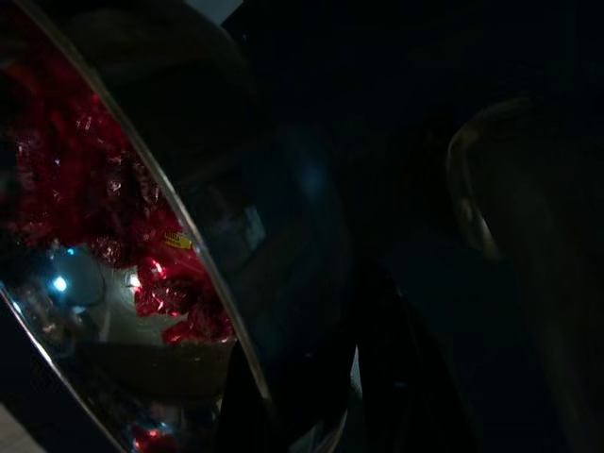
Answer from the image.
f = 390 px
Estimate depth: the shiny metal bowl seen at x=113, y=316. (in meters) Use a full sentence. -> The shiny metal bowl seen at x=113, y=316 sits 0.192 meters from the camera.
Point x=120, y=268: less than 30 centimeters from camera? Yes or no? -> Yes
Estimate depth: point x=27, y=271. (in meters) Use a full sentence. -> From the viewpoint of this photo, point x=27, y=271 is 0.190 meters away.
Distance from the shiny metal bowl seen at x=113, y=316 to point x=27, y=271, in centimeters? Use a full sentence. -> Between point x=27, y=271 and the shiny metal bowl seen at x=113, y=316, the distance is 4.8 centimeters.
